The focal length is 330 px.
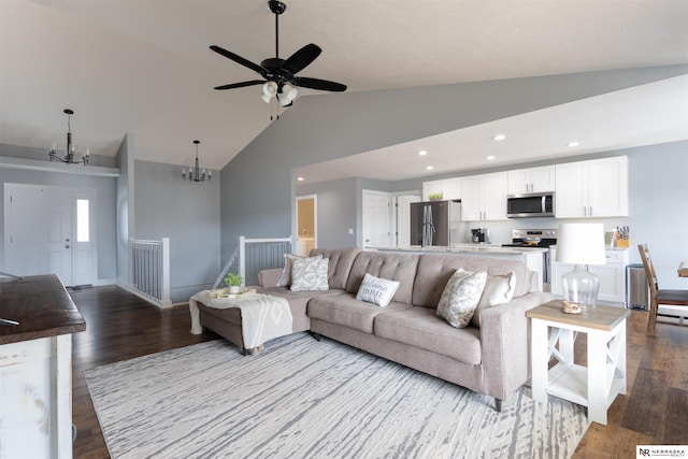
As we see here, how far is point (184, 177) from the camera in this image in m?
7.03

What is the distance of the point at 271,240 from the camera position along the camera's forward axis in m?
5.75

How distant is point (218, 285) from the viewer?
646 centimetres

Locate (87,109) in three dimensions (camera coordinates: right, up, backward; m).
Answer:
(-4.15, 1.95, -5.39)

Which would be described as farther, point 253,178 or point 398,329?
point 253,178

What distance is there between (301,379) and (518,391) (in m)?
1.58

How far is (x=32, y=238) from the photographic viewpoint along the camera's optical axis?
20.9 feet

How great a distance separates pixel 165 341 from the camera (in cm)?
345

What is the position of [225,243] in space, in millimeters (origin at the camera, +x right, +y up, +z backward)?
(-2943, -346, -8250)

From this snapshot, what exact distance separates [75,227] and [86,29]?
435 centimetres

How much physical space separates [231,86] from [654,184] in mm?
5556

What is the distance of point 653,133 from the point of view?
406 centimetres

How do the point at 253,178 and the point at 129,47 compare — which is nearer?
the point at 129,47

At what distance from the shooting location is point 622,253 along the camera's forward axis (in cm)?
457

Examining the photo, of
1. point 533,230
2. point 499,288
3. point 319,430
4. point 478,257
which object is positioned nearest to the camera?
point 319,430

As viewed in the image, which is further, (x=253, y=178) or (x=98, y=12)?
(x=253, y=178)

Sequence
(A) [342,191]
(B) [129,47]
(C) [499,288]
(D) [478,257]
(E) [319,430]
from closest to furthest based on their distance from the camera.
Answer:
(E) [319,430] → (C) [499,288] → (D) [478,257] → (B) [129,47] → (A) [342,191]

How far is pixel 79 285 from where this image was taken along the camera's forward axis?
6.71 meters

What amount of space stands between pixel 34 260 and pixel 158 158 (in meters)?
2.98

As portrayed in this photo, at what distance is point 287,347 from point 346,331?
63cm

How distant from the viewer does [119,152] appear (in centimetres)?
674

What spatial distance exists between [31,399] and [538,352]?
257cm

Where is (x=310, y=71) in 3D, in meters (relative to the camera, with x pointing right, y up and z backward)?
(-0.40, 1.87, -3.95)
